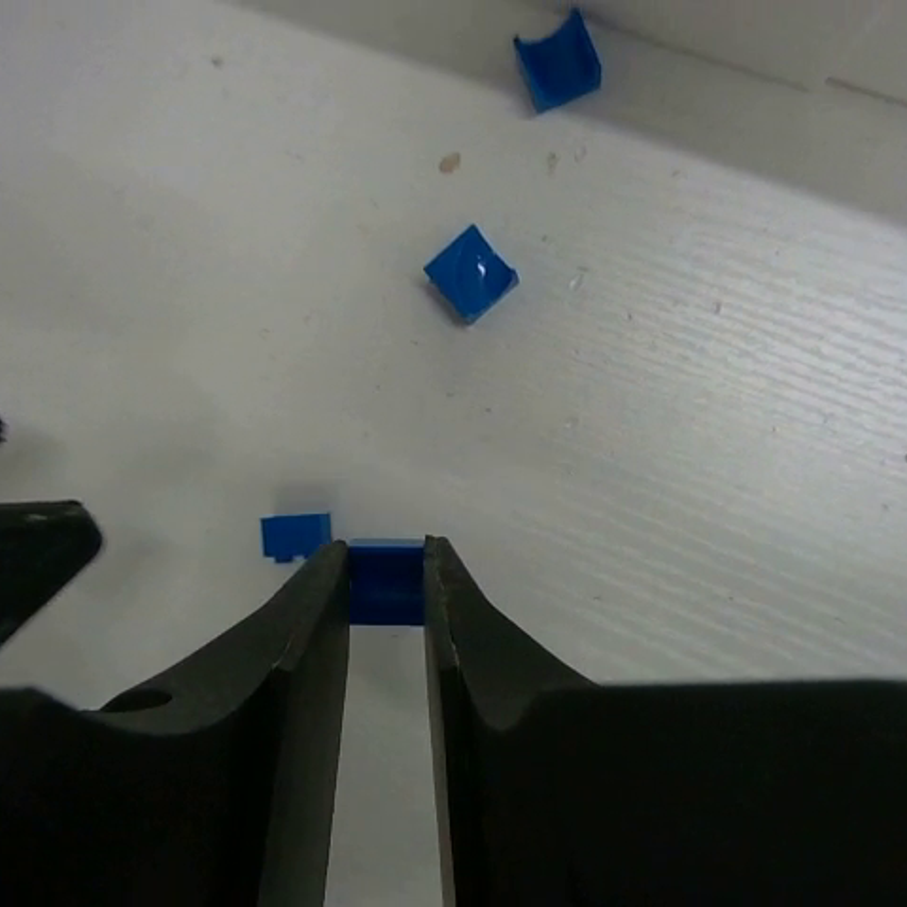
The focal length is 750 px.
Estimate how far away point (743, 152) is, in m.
0.168
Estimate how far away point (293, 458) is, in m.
0.190
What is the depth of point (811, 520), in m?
0.164
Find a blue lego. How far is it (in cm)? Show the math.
Position in the image: (558, 65)
Edges: (523, 76), (593, 46)
Apparent size = √((593 − 523)² + (76 − 46)²) = 76 px
Actual size ≈ 1.7 cm
Depth = focal length × actual size ÷ apparent size = 750 × 1.7 ÷ 76 = 16.8 cm
